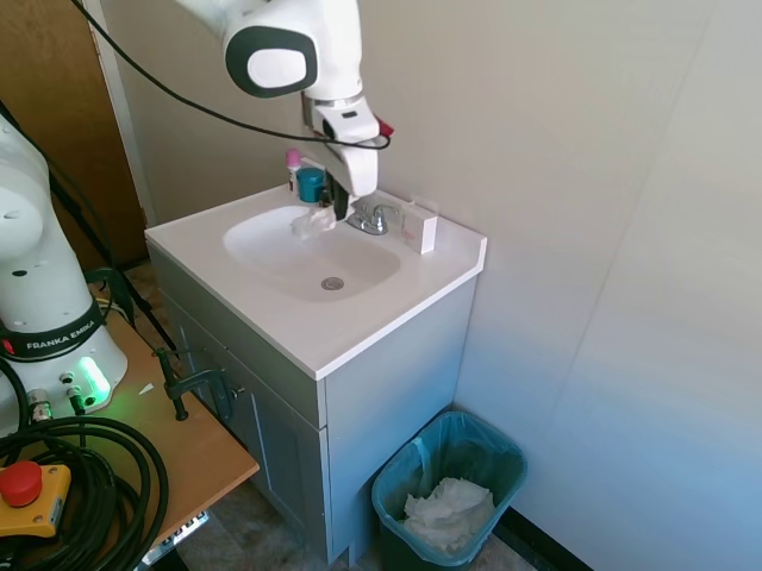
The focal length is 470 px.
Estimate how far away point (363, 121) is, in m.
0.638
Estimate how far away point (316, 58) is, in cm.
58.6
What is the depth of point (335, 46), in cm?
59.0
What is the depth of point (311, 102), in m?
0.646
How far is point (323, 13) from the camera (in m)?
0.565
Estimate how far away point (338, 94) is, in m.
0.632
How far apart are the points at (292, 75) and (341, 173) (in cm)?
15.3
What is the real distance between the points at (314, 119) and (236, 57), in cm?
13.0
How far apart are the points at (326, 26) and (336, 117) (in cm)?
10.8
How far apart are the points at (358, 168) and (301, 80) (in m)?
0.134
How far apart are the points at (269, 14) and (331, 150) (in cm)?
19.5
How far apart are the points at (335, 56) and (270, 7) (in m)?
0.092
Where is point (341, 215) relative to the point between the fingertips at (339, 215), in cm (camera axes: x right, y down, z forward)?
0.3, 0.1, -0.9
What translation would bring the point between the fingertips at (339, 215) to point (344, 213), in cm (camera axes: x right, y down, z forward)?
0.9, -0.3, -0.9
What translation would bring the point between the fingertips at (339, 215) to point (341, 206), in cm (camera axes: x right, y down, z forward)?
0.4, -1.2, -2.6
